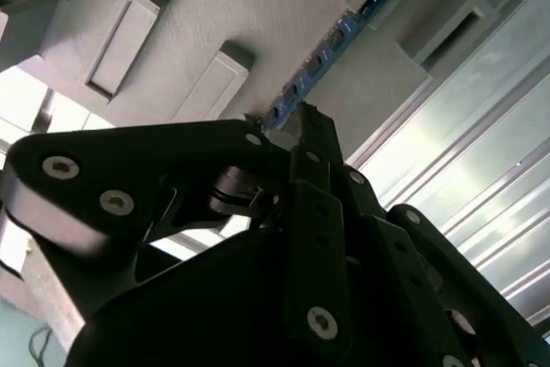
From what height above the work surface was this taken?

About 19.1 cm.

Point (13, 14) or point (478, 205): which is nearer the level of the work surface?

Point (478, 205).

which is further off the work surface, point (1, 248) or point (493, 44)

Point (1, 248).

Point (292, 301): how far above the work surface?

About 14.6 cm.

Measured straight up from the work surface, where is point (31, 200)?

About 13.5 cm.

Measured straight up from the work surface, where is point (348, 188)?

About 9.1 cm.

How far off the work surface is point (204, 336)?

About 15.2 cm.

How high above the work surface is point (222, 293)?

About 14.3 cm.

